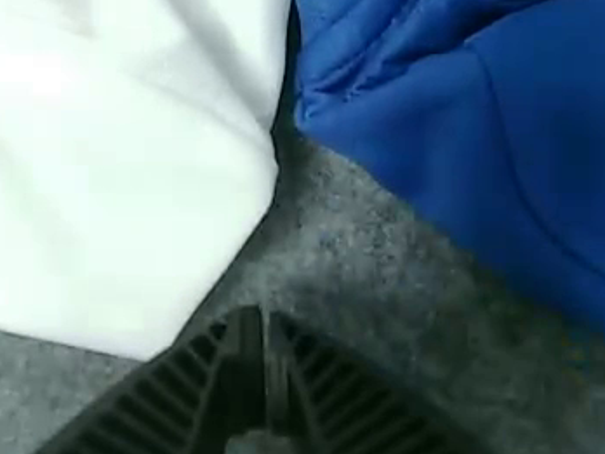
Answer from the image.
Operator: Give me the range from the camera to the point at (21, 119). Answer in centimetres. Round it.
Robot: 13 cm
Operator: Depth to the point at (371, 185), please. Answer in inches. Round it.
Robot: 6 in
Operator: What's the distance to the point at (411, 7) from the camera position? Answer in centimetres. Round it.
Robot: 14 cm
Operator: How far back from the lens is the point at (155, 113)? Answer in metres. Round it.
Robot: 0.13 m
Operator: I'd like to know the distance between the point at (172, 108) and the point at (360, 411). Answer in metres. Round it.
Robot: 0.06 m
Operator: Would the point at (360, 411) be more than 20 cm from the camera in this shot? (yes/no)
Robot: No
